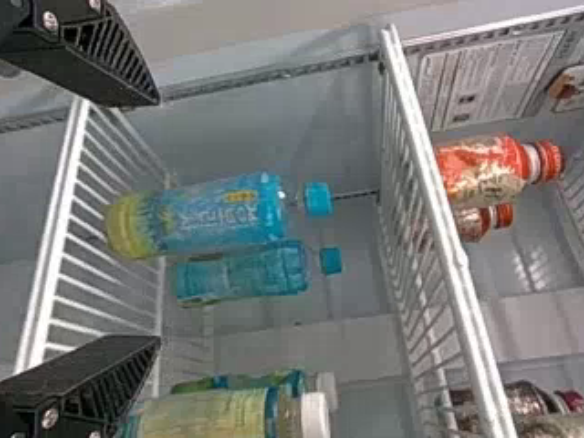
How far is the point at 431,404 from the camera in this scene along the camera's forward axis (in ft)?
1.570

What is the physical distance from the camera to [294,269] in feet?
1.487

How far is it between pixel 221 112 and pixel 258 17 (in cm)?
12.4

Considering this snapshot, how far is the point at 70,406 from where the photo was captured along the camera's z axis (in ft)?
0.357

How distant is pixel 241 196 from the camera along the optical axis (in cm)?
35.3

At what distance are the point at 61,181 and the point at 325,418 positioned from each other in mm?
278

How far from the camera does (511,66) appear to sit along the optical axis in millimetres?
415

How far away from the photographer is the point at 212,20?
1.130 ft

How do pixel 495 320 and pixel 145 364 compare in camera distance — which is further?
pixel 495 320

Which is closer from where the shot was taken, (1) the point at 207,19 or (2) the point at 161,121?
(1) the point at 207,19

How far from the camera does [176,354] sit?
53.7 cm

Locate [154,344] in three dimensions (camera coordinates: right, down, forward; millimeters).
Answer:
(-55, 50, 159)

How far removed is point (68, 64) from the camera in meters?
0.125

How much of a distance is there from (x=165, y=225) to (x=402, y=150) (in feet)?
0.739

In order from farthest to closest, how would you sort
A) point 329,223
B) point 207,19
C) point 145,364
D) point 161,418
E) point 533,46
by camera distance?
point 329,223 > point 533,46 > point 207,19 > point 161,418 > point 145,364

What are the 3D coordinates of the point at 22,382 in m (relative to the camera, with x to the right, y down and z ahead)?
(-0.076, 0.046, 0.114)

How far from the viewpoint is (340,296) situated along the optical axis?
24.07 inches

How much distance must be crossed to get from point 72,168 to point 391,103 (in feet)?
0.945

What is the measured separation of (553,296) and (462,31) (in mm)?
387

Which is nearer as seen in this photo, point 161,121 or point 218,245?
point 218,245

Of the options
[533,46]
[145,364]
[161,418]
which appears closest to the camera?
[145,364]

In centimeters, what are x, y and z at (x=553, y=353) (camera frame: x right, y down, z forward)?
(34.5, 17.7, 50.9)

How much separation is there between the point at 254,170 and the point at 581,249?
0.490 m
